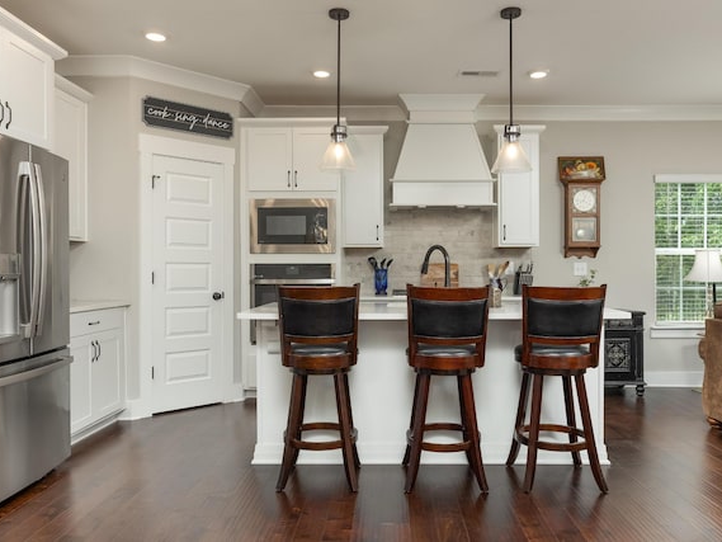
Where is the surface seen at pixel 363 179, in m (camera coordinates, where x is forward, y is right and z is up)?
(5.08, 0.02, 0.82)

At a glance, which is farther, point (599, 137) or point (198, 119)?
point (599, 137)

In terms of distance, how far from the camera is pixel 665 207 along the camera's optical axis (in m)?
5.54

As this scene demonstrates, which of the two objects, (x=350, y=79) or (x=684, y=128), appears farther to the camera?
(x=684, y=128)

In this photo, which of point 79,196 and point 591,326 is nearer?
point 591,326

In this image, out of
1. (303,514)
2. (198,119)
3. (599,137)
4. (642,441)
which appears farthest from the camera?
(599,137)

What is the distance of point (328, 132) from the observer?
4.89 m

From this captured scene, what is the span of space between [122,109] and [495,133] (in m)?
3.22

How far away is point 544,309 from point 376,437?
119 cm

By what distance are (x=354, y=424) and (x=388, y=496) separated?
564mm

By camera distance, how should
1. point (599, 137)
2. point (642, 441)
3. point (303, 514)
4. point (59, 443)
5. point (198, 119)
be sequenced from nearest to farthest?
point (303, 514)
point (59, 443)
point (642, 441)
point (198, 119)
point (599, 137)

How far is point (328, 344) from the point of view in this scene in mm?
2723

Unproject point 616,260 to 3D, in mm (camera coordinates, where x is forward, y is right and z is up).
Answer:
(5477, 2459, 98)

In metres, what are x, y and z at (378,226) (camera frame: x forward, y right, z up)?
(5.10, 0.16, 0.40)

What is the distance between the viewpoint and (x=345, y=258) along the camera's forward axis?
541 cm

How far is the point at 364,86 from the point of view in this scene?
4844 millimetres

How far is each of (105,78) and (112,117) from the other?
0.30 metres

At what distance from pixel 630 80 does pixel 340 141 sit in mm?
2714

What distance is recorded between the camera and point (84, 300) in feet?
13.8

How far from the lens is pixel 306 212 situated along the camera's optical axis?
15.9 ft

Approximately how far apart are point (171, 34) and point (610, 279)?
14.4 feet

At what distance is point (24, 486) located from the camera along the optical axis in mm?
2727

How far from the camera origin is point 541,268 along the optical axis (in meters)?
5.44
